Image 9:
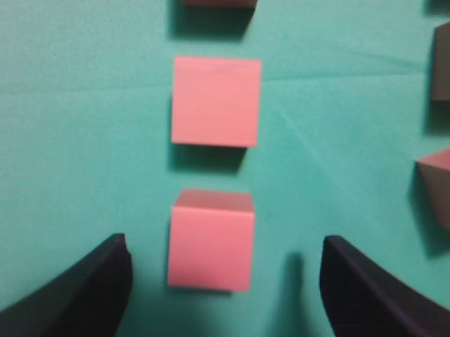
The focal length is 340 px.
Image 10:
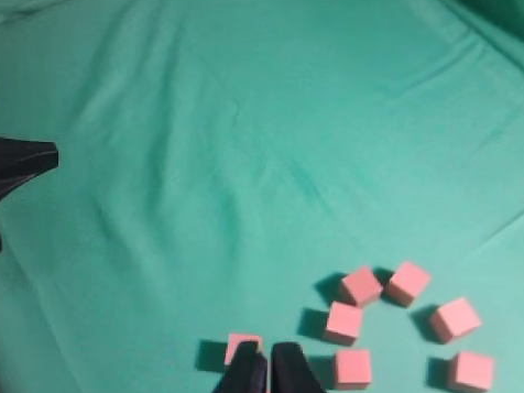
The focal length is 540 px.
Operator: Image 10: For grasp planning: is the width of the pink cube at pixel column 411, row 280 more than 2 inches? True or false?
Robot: false
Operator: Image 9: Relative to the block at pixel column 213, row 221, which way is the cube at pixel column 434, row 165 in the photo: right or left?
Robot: right
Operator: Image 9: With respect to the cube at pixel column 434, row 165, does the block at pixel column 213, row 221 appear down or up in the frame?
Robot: down
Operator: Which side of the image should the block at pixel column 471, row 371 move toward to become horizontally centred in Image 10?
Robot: left
